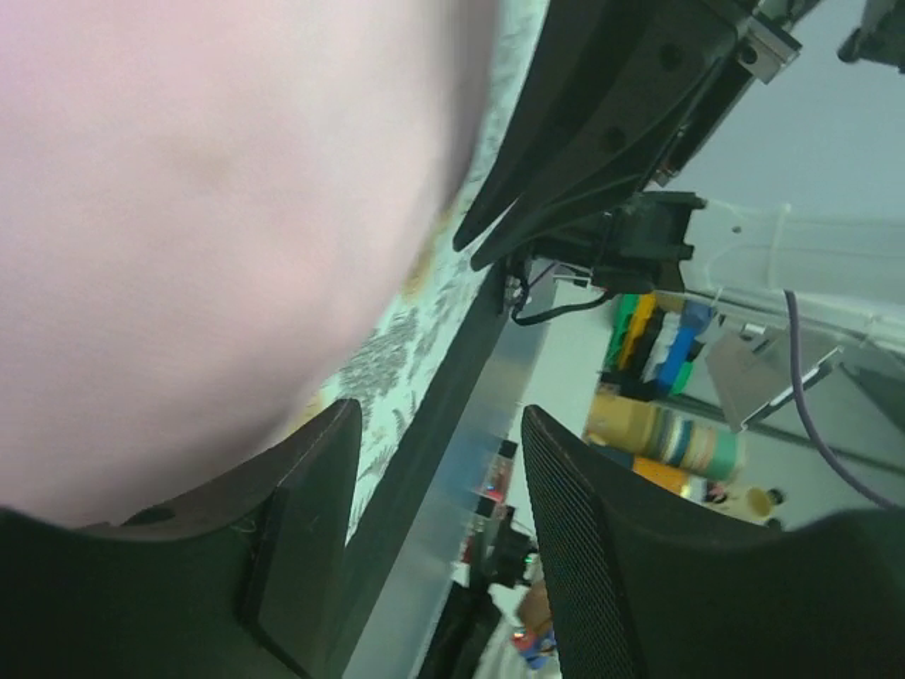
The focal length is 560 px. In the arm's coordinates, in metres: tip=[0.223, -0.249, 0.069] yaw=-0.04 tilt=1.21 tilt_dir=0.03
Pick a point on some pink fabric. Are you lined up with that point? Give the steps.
Pink fabric: pixel (205, 154)
Where the gripper would land, going straight down: (255, 355)
Error right in the picture ≈ 0.005 m, ignoring height (the point only appears left of the landing spot because of the viewpoint)
Error up in the picture ≈ 0.061 m
Picture right, in the arm's axes = (cos(yaw), sin(yaw)) = (cos(-0.04), sin(-0.04)) = (0.999, -0.040)
Picture up, in the arm's axes = (-sin(yaw), cos(yaw)) = (0.040, 0.999)
Move = error right × picture right + error up × picture up = 0.005 × (0.999, -0.040) + 0.061 × (0.040, 0.999) = (0.007, 0.061) m
Target = tip + move = (0.223, -0.249) + (0.007, 0.061) = (0.230, -0.188) m
Length of the move = √(0.007² + 0.061²) = 0.061 m
Lined up (within 0.02 m)? 0.061 ≥ 0.02, so no
